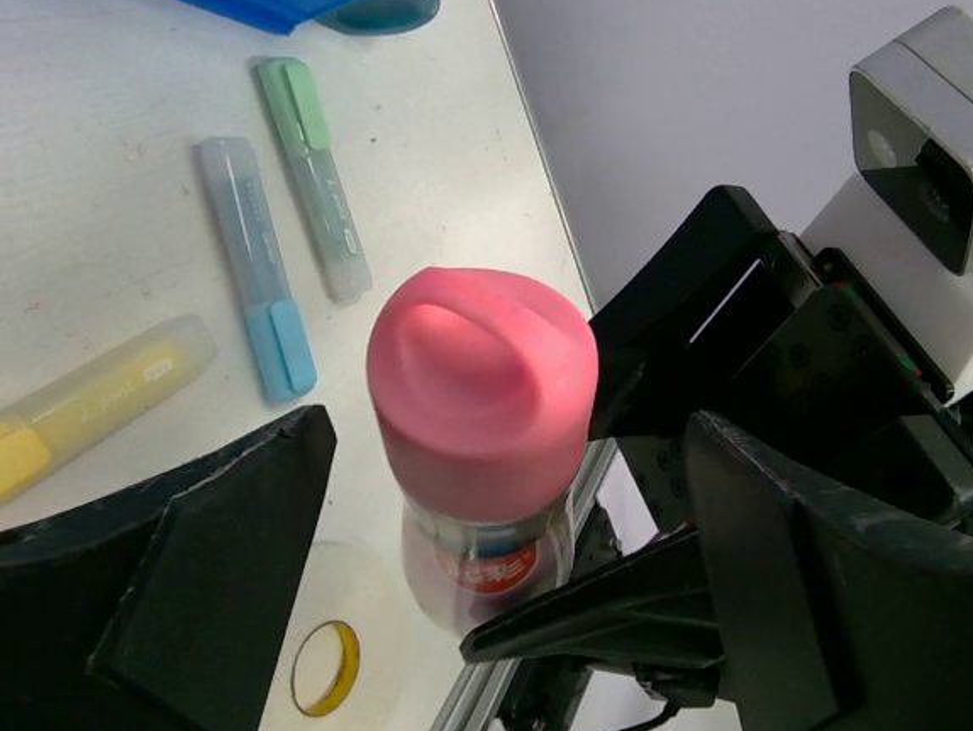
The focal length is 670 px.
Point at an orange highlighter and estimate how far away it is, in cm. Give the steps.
Pixel: (65, 418)
Opposite edges: (75, 371), (113, 431)
Span in pixels = sqrt((113 - 75)^2 + (431 - 371)^2) = 71 px
Physical span ≈ 2.4 cm
Depth = focal length * physical span / span in pixels = 670 * 2.4 / 71 = 22.6 cm
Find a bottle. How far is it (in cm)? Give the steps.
Pixel: (483, 360)
Opposite edges: (388, 462), (587, 423)
Span in pixels = sqrt((587 - 388)^2 + (462 - 423)^2) = 203 px
Physical span ≈ 4.0 cm
Depth = focal length * physical span / span in pixels = 670 * 4.0 / 203 = 13.2 cm
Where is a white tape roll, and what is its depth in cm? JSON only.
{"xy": [336, 682], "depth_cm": 32.0}
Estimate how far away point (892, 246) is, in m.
0.160
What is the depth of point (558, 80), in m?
0.582
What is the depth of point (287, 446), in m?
0.126
